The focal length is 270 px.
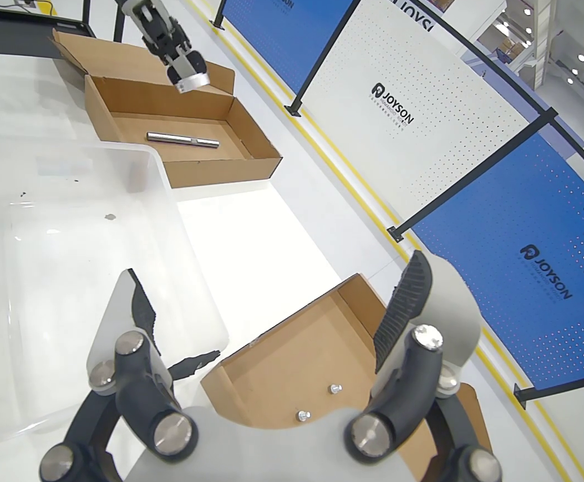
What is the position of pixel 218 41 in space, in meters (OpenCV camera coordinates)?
(-0.618, -1.650, 2.124)

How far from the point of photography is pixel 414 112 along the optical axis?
1.655 metres

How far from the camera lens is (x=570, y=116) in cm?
433.8

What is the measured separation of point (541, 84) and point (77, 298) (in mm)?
7053

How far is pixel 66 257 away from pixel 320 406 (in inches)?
14.95

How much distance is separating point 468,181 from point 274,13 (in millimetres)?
1888

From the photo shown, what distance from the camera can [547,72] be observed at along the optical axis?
451.3 cm

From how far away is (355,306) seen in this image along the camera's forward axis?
507 mm

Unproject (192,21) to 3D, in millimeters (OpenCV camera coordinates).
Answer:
(-833, -1833, 2101)

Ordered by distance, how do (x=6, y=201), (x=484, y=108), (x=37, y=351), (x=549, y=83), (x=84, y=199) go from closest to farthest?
(x=37, y=351)
(x=6, y=201)
(x=84, y=199)
(x=484, y=108)
(x=549, y=83)

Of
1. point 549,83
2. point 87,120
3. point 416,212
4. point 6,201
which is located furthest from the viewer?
point 549,83

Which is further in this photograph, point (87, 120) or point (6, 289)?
point (87, 120)

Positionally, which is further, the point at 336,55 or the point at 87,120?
the point at 336,55

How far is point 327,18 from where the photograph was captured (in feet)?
5.820

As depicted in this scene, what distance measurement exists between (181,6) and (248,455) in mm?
3094

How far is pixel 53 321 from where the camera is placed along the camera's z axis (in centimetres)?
26.8

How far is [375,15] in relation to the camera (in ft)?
5.305

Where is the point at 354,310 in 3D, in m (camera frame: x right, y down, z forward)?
(0.115, 0.133, 0.508)

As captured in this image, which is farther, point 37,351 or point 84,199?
point 84,199

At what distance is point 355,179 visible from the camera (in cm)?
200.6

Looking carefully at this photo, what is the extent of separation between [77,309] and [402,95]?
6.365 ft

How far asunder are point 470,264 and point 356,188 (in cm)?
88.1

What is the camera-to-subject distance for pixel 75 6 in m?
1.344
